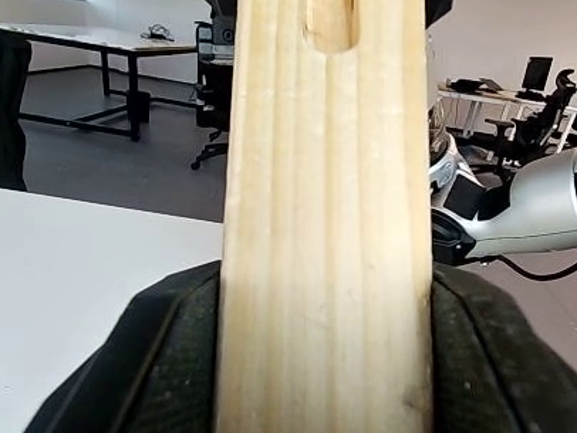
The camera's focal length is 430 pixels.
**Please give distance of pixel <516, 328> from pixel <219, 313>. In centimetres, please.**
About 5.0 cm.

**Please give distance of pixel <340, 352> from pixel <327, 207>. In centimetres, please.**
About 2.7 cm.

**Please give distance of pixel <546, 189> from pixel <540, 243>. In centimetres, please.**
About 4.5 cm.

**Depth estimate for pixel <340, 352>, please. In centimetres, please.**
That's 7.6 cm.

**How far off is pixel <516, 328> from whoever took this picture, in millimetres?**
It's roughly 63 mm from the lens.

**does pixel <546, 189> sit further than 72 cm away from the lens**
no

